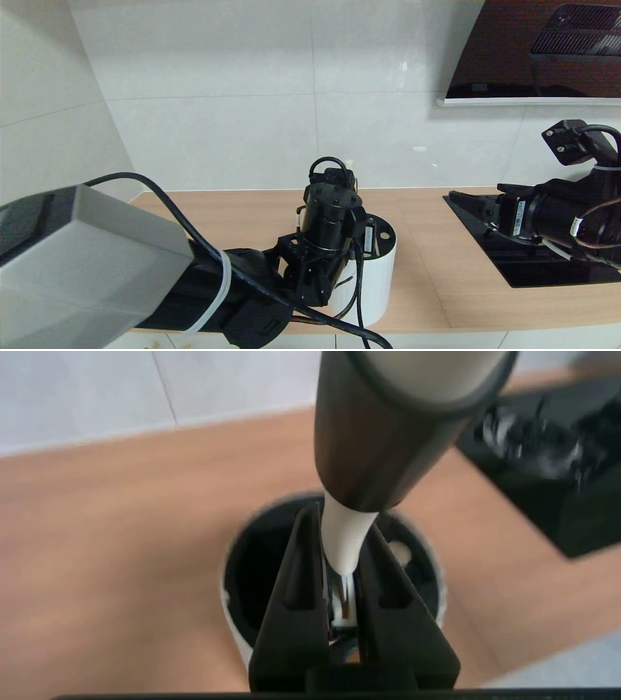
- camera-to-pixel (609,618) distance: 423 mm
- straight-line distance pixel (599,573) to pixel (543,431): 363 mm
- pixel (599,573) distance to camera: 465 mm
- pixel (543,431) distance from lens: 678 mm
